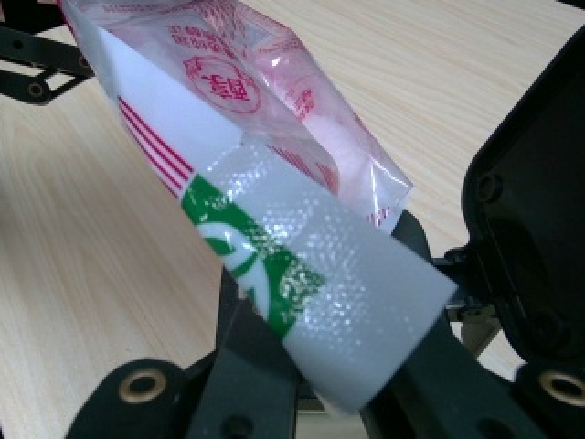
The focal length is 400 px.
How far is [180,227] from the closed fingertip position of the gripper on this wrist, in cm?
15.9

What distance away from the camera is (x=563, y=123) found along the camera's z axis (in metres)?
0.109

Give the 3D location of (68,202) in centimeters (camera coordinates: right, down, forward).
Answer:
(-15.4, -1.2, 26.6)

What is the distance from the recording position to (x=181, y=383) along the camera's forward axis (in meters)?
0.062

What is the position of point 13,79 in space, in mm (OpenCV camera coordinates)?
(-106, -53, 146)

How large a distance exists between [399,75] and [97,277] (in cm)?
29.2

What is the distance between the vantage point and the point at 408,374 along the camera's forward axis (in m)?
0.064

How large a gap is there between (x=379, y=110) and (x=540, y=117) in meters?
0.215

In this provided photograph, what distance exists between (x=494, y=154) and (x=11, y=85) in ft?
0.580

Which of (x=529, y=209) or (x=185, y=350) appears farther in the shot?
(x=185, y=350)

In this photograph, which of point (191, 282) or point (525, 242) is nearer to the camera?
point (525, 242)

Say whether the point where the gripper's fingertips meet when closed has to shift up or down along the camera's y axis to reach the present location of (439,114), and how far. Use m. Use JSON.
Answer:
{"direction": "up", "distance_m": 0.090}

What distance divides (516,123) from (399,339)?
3.70 inches

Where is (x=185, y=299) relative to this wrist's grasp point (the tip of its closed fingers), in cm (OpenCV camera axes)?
(-6.4, 3.8, 10.9)

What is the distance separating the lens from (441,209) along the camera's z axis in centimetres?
26.1

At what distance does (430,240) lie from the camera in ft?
0.805

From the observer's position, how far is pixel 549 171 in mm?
112

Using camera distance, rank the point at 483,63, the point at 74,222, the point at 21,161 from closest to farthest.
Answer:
1. the point at 74,222
2. the point at 21,161
3. the point at 483,63

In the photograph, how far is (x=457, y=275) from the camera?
139 mm

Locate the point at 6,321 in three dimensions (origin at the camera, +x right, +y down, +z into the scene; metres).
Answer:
(-0.160, 0.057, 0.213)

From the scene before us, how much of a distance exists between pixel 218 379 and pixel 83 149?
0.291 meters

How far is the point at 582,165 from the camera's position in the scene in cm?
10.2

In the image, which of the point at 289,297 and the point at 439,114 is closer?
the point at 289,297

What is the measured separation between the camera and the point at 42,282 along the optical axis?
0.228 m

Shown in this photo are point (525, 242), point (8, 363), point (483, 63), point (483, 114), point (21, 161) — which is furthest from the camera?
point (483, 63)

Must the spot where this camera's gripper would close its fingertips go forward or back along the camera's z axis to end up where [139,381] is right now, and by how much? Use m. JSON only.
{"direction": "back", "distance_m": 0.051}

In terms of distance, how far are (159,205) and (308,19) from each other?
0.908ft
